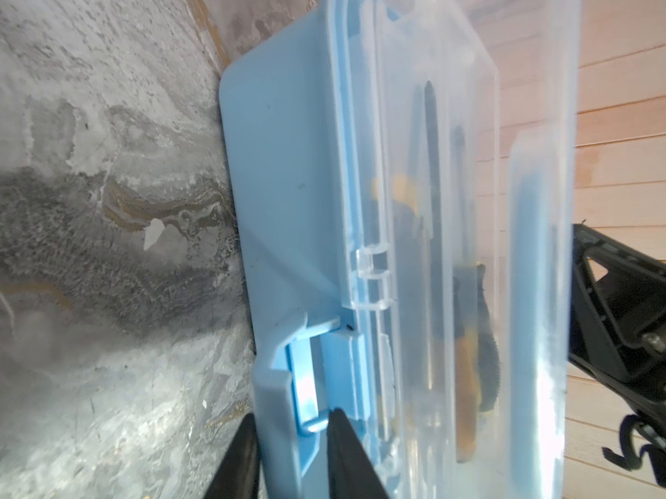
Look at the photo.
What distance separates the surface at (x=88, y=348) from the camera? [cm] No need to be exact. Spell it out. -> ten centimetres
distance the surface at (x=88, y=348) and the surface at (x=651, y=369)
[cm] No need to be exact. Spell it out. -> twenty-seven centimetres
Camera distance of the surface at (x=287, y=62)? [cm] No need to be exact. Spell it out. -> eleven centimetres
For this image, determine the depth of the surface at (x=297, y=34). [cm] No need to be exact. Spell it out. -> eleven centimetres
